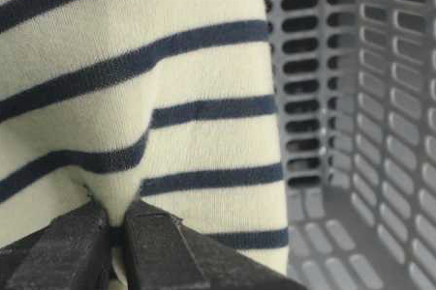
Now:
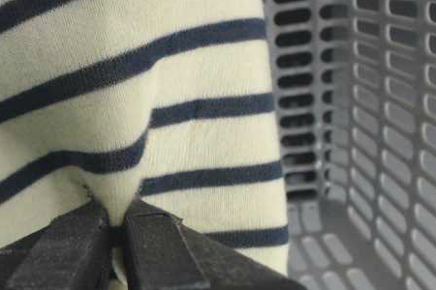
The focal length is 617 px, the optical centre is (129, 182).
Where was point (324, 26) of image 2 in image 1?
[330, 12]
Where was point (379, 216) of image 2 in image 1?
[382, 202]
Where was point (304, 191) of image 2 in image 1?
[307, 178]
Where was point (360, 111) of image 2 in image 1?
[366, 98]
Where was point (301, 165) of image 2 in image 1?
[305, 152]
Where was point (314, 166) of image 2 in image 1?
[318, 153]
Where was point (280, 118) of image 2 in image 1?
[285, 104]
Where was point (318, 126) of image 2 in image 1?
[322, 112]
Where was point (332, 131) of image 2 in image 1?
[337, 118]
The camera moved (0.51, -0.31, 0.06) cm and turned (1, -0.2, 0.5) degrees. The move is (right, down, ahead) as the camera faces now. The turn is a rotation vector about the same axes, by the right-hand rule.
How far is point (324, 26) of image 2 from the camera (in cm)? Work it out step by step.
Same point in image 1: (330, 12)
Lens distortion: small
With the camera's turn undone = (330, 12) rotated by (-1, 0.2, -0.5) degrees = (330, 22)
Parallax in x = 330 - 324 = 6 px, too small to triangulate
Depth ~ 41.3 cm
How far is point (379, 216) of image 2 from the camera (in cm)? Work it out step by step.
Same point in image 1: (382, 202)
Lens distortion: small
With the camera's turn undone = (382, 202) rotated by (-1, 0.2, -0.5) degrees = (385, 211)
Parallax in x = 385 - 379 = 6 px, too small to triangulate
Depth ~ 40.2 cm
